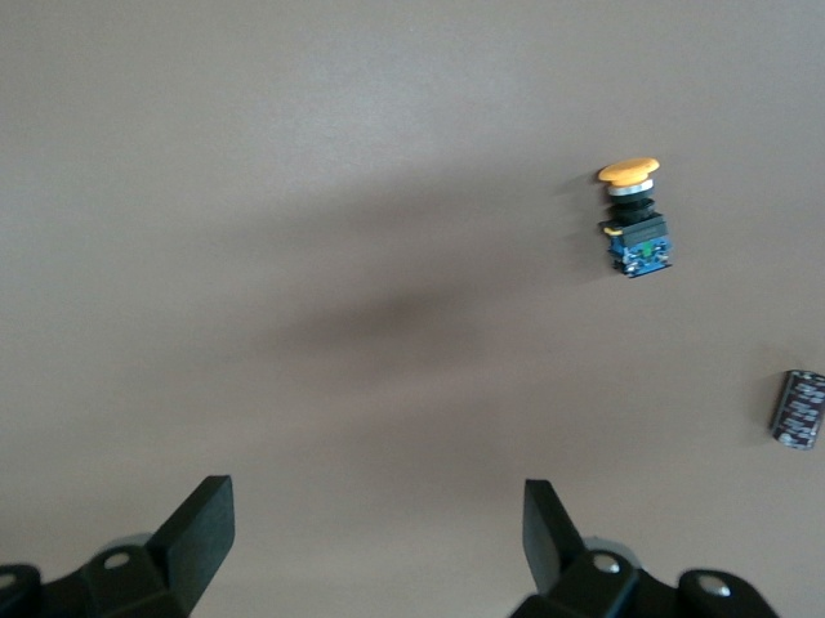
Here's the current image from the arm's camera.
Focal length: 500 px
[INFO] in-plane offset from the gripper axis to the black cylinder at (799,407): 0.334 meters right and 0.050 meters down
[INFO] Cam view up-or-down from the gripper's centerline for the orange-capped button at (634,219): up
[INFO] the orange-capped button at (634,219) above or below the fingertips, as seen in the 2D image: above
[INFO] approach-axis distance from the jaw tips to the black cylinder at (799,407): 0.242 meters
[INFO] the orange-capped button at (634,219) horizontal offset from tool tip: 0.169 meters right
